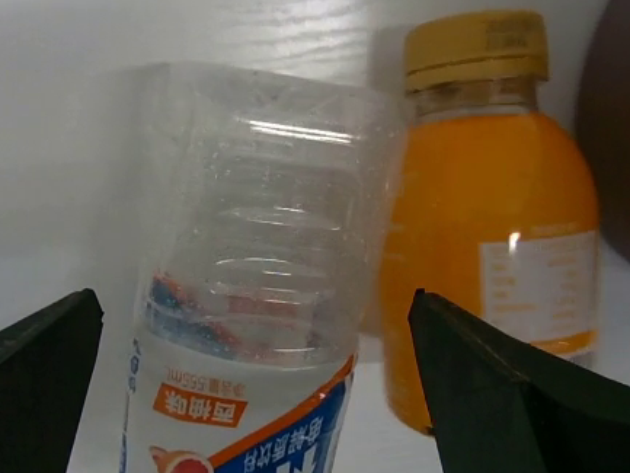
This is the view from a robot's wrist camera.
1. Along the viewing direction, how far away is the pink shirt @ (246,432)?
Pink shirt not found.
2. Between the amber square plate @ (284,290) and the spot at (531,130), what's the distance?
Not visible.
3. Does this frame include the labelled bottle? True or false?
True.
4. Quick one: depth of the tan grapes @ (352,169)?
Not in the image.
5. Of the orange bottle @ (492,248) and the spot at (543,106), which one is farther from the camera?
The spot at (543,106).
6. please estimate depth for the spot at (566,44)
7.6 inches.
